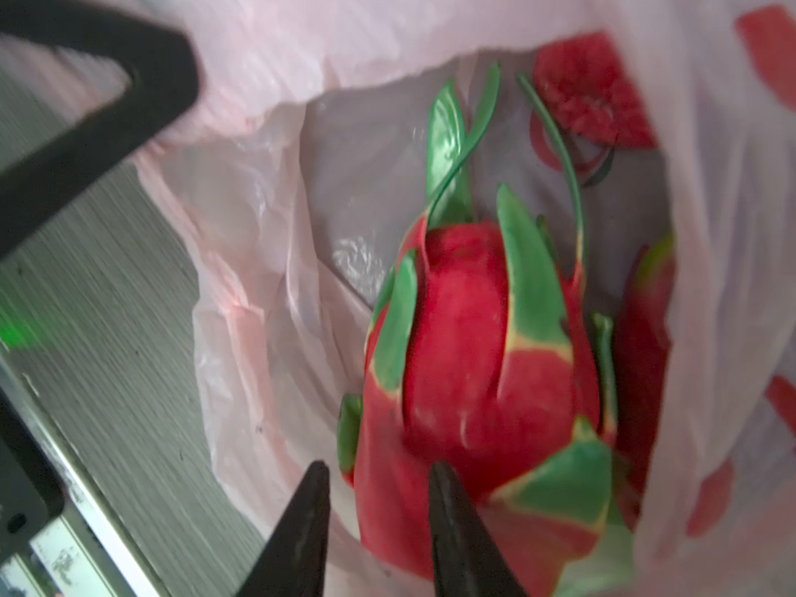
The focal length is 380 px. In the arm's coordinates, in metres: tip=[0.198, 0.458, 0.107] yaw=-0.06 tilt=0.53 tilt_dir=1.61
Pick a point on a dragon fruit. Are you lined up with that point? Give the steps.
Dragon fruit: pixel (486, 394)
Where the gripper would land: (393, 473)
Error right in the picture ≈ 0.023 m
Error up in the picture ≈ 0.019 m
Picture right, in the arm's axes = (cos(yaw), sin(yaw)) = (cos(-0.06), sin(-0.06)) = (0.998, -0.060)
Picture up, in the arm's axes = (-sin(yaw), cos(yaw)) = (0.060, 0.998)
Move = error right × picture right + error up × picture up = 0.023 × (0.998, -0.060) + 0.019 × (0.060, 0.998) = (0.024, 0.018) m
New position = tip + move = (0.198, 0.458) + (0.024, 0.018) = (0.222, 0.476) m
Length of the move = √(0.024² + 0.018²) = 0.030 m
Lined up (within 0.02 m)? 0.030 ≥ 0.02, so no
